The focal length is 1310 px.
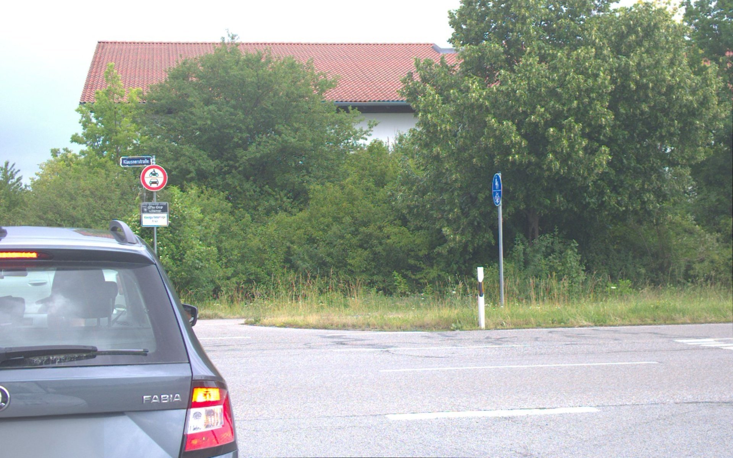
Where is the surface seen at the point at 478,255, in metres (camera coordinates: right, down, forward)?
(2.73, 0.73, 31.10)

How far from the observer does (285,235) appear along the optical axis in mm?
33103

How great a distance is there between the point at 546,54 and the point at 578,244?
471cm

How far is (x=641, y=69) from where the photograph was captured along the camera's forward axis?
95.0 feet

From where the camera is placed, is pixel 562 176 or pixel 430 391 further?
pixel 562 176

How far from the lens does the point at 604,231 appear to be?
31.8m

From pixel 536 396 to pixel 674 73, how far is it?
62.8 feet

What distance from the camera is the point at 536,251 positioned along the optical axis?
1211 inches

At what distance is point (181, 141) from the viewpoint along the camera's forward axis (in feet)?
119

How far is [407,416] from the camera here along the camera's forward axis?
10043 millimetres

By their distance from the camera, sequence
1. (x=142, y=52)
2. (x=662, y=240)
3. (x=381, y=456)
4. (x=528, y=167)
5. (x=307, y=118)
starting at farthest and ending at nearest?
1. (x=142, y=52)
2. (x=307, y=118)
3. (x=662, y=240)
4. (x=528, y=167)
5. (x=381, y=456)

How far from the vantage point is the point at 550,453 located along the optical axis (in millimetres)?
8385

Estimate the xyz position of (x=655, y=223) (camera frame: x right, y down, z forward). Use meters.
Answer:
(7.08, -0.02, 31.82)

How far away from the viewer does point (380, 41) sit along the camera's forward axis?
195ft

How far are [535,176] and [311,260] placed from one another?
617cm

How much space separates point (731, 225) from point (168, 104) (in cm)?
1676

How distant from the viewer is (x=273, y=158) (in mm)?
36204

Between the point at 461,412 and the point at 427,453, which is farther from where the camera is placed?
the point at 461,412

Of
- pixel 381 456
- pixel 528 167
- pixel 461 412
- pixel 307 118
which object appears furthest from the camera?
pixel 307 118

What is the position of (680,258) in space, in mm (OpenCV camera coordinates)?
(8099, 864, 33514)

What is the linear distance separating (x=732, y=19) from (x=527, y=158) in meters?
12.2

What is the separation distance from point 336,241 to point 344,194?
50.9 inches
